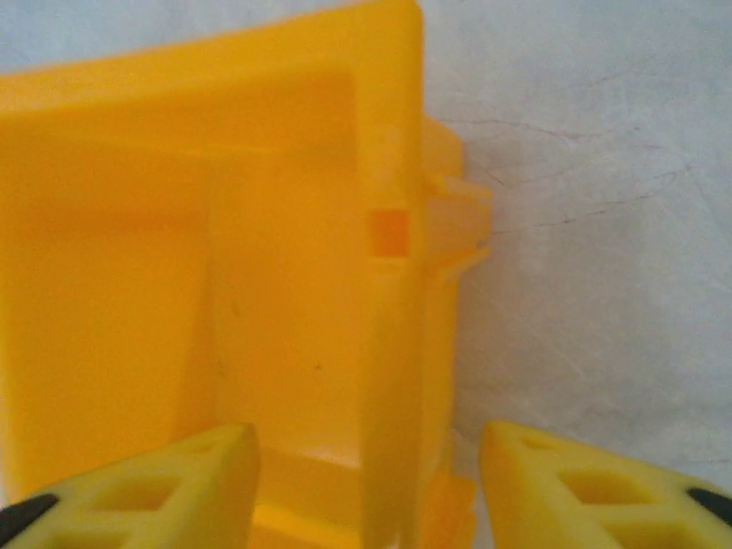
- Quick one: how much further out is the spot at (193, 189) than the spot at (673, 294)?
(A) 1 inch (B) 2 inches
- B
- The spot at (110, 499) and the spot at (468, 406): which of them is farther from the lens?
(A) the spot at (468, 406) (B) the spot at (110, 499)
- A
- the depth at the spot at (65, 279)?
(A) 2 inches (B) 5 inches
- B
- the spot at (267, 363) vs the spot at (390, 252), which is further away
(A) the spot at (390, 252) (B) the spot at (267, 363)
- B
